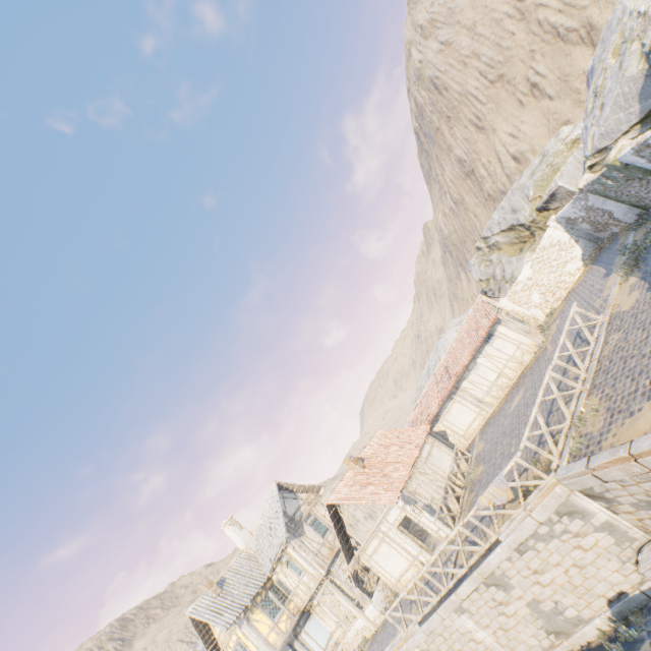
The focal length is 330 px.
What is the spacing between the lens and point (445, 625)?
12453mm

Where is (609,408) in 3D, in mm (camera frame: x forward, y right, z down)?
(9016, 7875, 2296)

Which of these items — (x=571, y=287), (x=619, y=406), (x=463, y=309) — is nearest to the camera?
(x=619, y=406)

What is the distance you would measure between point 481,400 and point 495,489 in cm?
1302

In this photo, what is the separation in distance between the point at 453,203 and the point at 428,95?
75.3 feet

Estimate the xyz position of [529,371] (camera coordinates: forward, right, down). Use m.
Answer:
(19.08, 11.95, 2.71)

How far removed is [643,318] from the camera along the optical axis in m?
10.0

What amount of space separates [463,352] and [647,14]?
17.2m

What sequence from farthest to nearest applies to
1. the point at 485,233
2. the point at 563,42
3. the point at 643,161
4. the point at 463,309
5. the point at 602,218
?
the point at 463,309 > the point at 563,42 > the point at 485,233 > the point at 602,218 > the point at 643,161

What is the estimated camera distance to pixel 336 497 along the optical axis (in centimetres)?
1759

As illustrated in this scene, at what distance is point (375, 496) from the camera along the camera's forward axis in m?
16.5

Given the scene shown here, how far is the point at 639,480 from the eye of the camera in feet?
24.4

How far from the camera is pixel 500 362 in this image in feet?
69.5

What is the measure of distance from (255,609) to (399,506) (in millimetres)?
13024

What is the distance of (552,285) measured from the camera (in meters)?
21.5

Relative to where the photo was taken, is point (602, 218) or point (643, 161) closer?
point (643, 161)

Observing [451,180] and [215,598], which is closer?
[215,598]

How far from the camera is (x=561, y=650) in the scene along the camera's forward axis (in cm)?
1031

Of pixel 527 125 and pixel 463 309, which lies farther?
pixel 463 309

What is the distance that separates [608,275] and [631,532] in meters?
11.6

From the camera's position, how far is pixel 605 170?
11414mm

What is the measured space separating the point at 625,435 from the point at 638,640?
5.79 m

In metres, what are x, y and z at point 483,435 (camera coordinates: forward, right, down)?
(20.83, 10.12, 7.06)
